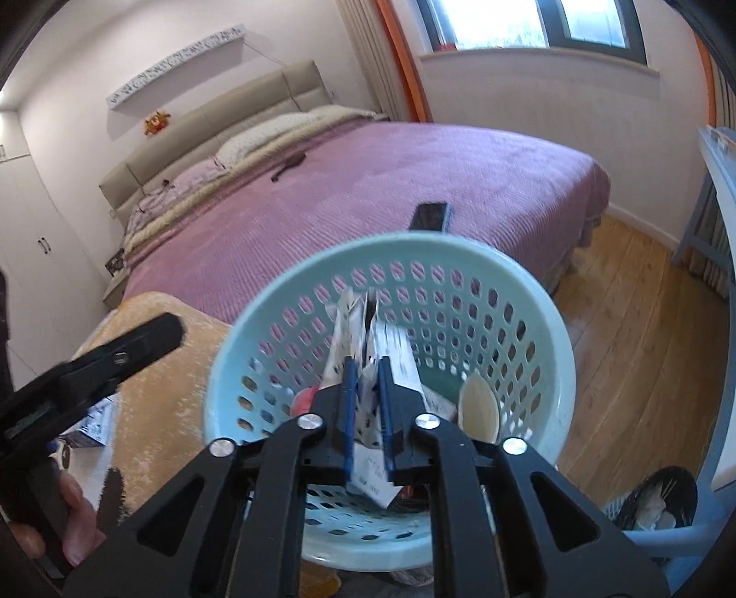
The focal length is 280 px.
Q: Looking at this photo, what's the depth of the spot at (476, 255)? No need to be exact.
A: 22 centimeters
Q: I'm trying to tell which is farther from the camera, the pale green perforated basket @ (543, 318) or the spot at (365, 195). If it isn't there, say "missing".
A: The spot at (365, 195)
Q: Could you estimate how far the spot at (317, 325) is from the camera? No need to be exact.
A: 30 centimeters
